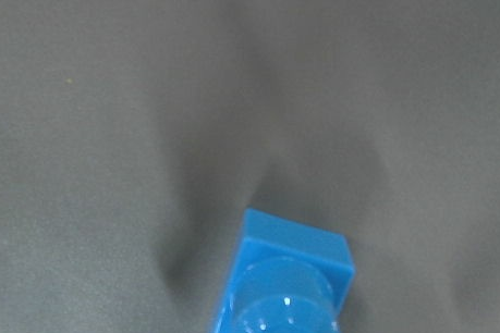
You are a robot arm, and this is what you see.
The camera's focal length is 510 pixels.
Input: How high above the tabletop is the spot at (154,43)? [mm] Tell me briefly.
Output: It's 0 mm up.
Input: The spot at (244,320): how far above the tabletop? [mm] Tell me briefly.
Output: It's 37 mm up.
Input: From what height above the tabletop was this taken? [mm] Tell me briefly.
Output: The camera is at 145 mm.
